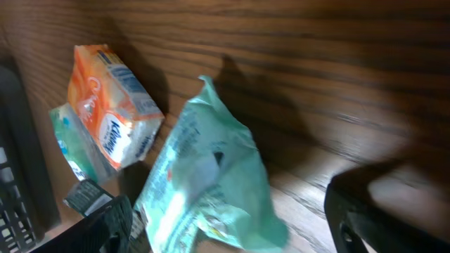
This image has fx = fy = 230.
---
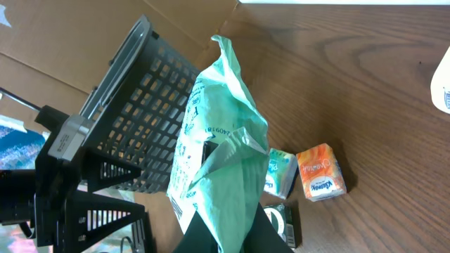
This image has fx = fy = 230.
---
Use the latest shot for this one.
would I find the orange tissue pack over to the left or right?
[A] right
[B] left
[A]
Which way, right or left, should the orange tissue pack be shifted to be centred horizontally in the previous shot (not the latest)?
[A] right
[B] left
[A]
